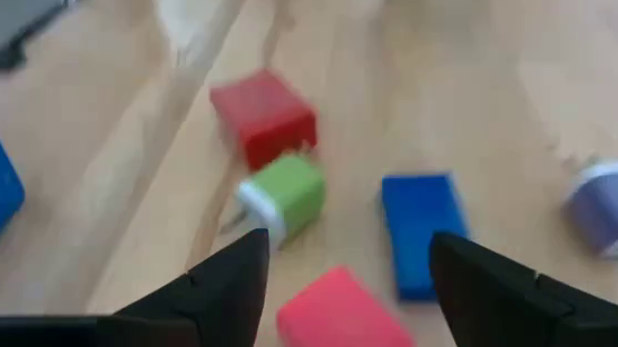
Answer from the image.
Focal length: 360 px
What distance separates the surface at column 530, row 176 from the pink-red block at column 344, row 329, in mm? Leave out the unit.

149

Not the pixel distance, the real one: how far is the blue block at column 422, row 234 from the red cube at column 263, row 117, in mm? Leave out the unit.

105

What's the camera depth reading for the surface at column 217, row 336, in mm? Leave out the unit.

66

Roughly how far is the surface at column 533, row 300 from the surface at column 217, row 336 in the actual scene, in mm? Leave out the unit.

57

